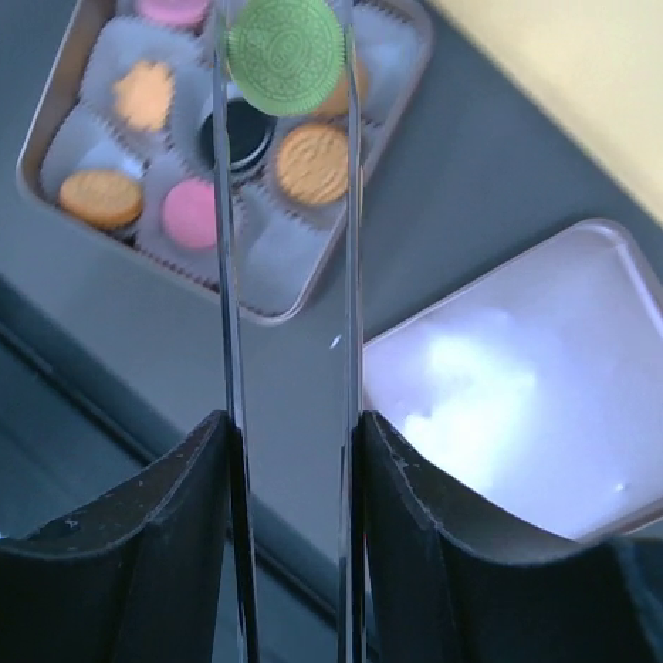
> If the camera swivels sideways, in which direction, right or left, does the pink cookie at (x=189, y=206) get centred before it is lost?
Left
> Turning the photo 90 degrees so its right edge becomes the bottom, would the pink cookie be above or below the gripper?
Above
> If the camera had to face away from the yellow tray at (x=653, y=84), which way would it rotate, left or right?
Left
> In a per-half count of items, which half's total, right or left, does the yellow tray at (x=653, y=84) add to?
Right
